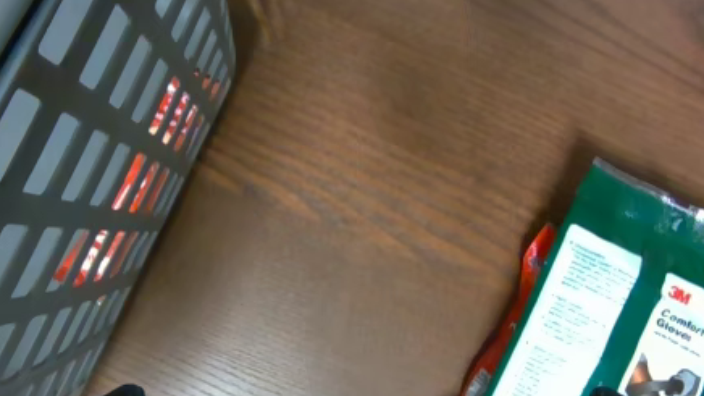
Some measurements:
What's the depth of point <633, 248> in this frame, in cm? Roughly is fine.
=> 33
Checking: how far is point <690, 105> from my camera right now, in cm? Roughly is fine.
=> 39
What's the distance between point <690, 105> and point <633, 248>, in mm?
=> 140
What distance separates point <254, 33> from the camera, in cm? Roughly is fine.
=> 38
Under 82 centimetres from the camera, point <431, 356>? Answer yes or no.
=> yes
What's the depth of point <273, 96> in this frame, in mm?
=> 380
